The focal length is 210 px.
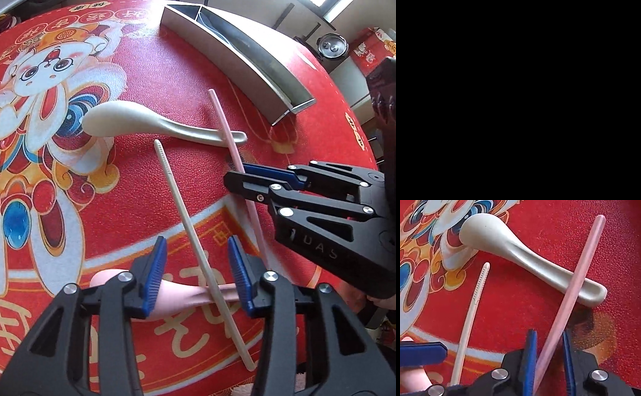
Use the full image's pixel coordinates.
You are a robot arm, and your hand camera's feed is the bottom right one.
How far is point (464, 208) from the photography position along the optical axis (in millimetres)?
224

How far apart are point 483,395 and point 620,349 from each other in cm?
8.9

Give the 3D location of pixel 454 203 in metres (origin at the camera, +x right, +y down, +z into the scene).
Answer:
(-0.088, -0.118, 0.238)

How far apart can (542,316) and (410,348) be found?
0.099 metres

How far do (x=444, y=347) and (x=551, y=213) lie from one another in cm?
14.4

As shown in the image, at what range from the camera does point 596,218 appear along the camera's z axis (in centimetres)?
14.6

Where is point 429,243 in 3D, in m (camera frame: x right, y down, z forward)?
(-0.109, -0.062, 0.225)

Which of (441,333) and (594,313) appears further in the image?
(441,333)

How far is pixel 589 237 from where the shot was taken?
0.141 metres

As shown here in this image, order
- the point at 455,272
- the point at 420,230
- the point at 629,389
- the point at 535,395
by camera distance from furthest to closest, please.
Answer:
the point at 420,230 → the point at 455,272 → the point at 535,395 → the point at 629,389

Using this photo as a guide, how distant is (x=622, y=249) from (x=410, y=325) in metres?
0.206

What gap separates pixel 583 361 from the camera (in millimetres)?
93

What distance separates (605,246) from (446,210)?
0.646 ft

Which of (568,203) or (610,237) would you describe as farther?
(568,203)

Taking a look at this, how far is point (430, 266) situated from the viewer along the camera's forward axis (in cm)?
20.9

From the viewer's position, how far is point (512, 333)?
14.9 cm

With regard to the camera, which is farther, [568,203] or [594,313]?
[568,203]

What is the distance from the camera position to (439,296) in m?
0.188

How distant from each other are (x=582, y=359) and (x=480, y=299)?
0.333 feet

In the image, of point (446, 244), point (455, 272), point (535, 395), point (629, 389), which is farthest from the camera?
point (446, 244)

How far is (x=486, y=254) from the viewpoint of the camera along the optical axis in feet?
0.602

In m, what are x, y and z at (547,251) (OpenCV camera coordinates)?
(0.021, -0.037, 0.162)

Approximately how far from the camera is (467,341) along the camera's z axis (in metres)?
0.160
